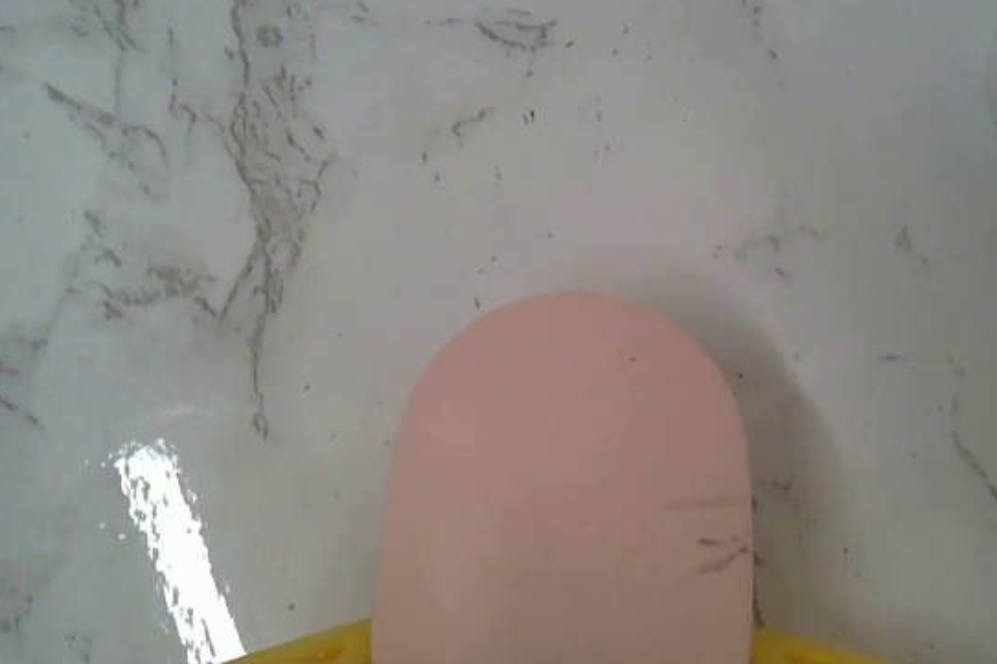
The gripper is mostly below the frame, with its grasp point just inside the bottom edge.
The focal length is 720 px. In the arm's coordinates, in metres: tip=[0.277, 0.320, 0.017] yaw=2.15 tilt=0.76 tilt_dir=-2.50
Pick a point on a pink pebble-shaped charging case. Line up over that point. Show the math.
Pink pebble-shaped charging case: at (563, 538)
Where the gripper would land: (573, 644)
Gap right in the picture ~ 0.001 m
Gap up in the picture ~ 0.012 m
Picture right, in the arm's axes = (cos(yaw), sin(yaw)) = (cos(2.15), sin(2.15)) = (-0.547, 0.837)
Picture up, in the arm's axes = (-sin(yaw), cos(yaw)) = (-0.837, -0.547)
Move = gap right * picture right + gap up * picture up = 0.001 * (-0.547, 0.837) + 0.012 * (-0.837, -0.547) = (-0.011, -0.006) m
Goal = tip + move = (0.277, 0.320) + (-0.011, -0.006) = (0.266, 0.314) m
Distance to move = sqrt((-0.011)**2 + (-0.006)**2) = 0.013 m
Lined up before the move (within 0.02 m)? 0.013 < 0.02, so yes
